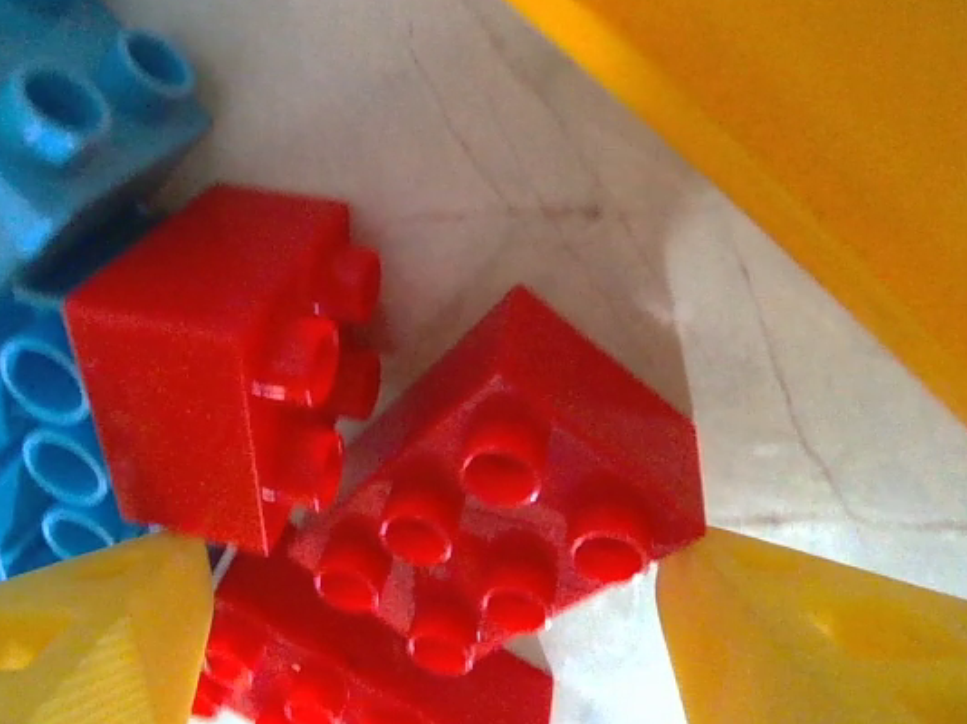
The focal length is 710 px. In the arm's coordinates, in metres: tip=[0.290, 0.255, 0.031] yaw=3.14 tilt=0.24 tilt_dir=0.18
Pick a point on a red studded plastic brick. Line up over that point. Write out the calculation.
Red studded plastic brick: at (511, 473)
Where the gripper would land: (432, 561)
Gap right in the picture ≈ 0.010 m
Gap up in the picture ≈ 0.019 m
Picture right, in the arm's axes = (cos(yaw), sin(yaw)) = (cos(3.14), sin(3.14)) = (-1.000, 0.002)
Picture up, in the arm's axes = (-sin(yaw), cos(yaw)) = (-0.002, -1.000)
Move = gap right × picture right + gap up × picture up = 0.010 × (-1.000, 0.002) + 0.019 × (-0.002, -1.000) = (-0.010, -0.019) m
Target = tip + move = (0.290, 0.255) + (-0.010, -0.019) = (0.280, 0.236) m
Distance to move = √((-0.010)² + (-0.019)²) = 0.021 m
Lined up to begin with (within 0.02 m)? 0.021 ≥ 0.02, so no
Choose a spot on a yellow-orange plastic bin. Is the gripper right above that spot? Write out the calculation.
Yellow-orange plastic bin: at (792, 75)
Where the gripper would land: (432, 561)
Gap right in the picture ≈ 0.033 m
Gap up in the picture ≈ 0.061 m
Picture right, in the arm's axes = (cos(yaw), sin(yaw)) = (cos(3.14), sin(3.14)) = (-1.000, 0.002)
Picture up, in the arm's axes = (-sin(yaw), cos(yaw)) = (-0.002, -1.000)
Move = gap right × picture right + gap up × picture up = 0.033 × (-1.000, 0.002) + 0.061 × (-0.002, -1.000) = (-0.033, -0.061) m
Target = tip + move = (0.290, 0.255) + (-0.033, -0.061) = (0.257, 0.194) m
Distance to move = √((-0.033)² + (-0.061)²) = 0.069 m
Lined up (within 0.02 m)? 0.069 ≥ 0.02, so no
